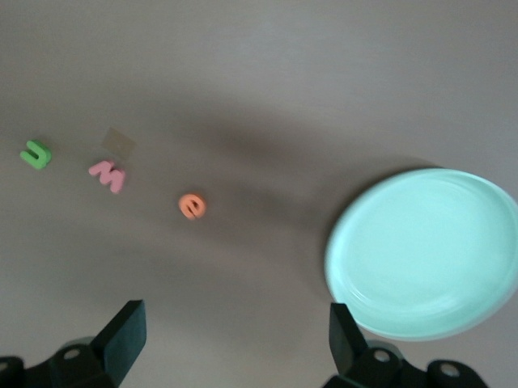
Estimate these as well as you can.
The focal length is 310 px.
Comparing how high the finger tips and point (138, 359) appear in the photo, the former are higher.
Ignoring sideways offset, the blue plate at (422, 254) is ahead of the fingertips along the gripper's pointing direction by 173 mm.
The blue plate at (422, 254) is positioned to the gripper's right.
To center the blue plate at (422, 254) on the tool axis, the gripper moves 189 mm to the right and 25 mm down.
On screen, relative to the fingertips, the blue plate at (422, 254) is higher.
